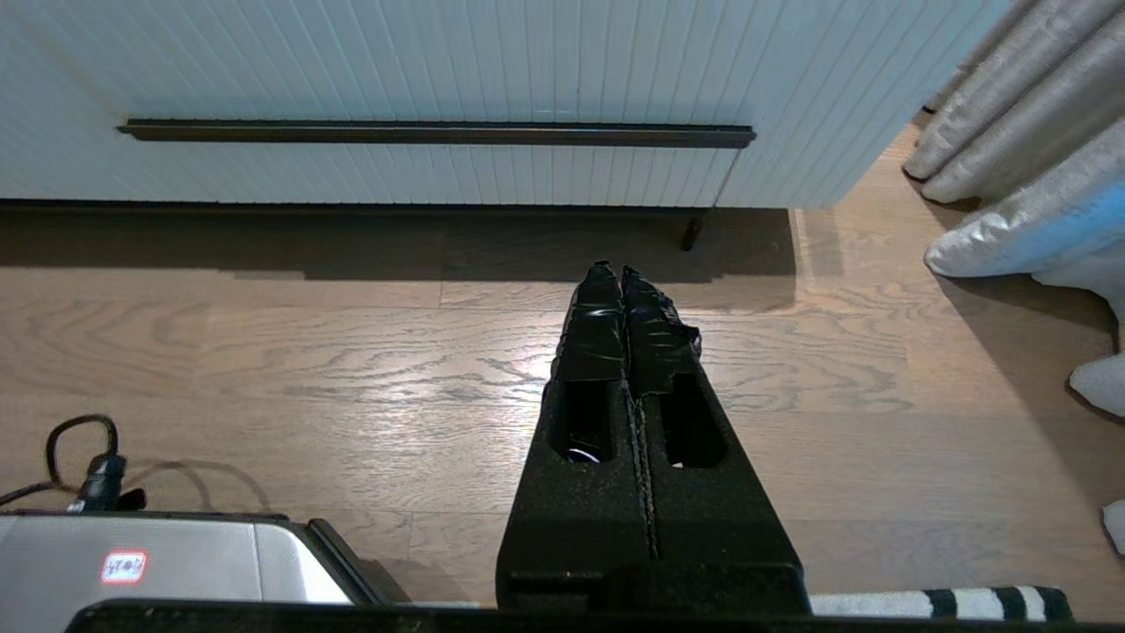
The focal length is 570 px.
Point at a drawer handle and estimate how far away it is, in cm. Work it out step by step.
Location: (436, 133)
Edge pixels: (117, 128), (756, 137)
Apparent size = √((756 - 117)² + (137 - 128)²) = 639 px
Actual size ≈ 60.3 cm
Distance = focal length · actual size / apparent size = 570 · 60.3 / 639 = 53.8 cm
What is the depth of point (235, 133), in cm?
53.1
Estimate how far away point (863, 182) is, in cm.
83.0
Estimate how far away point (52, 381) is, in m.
0.731
